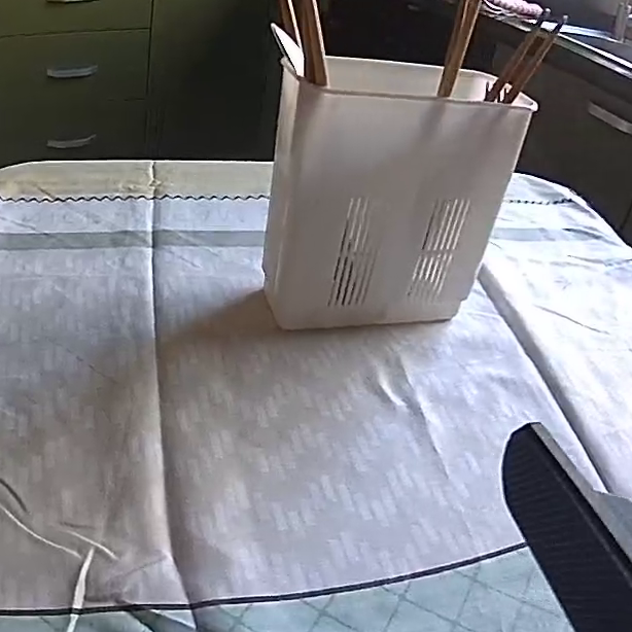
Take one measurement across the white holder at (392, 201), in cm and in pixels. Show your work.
Physical size ≈ 16.7 cm
Edge pixels: (367, 326), (411, 64)
Size in the image = √((411 − 367)² + (326 − 64)²) = 266 px
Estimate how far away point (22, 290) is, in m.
0.399
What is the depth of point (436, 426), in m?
0.334
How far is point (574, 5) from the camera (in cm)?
138.9
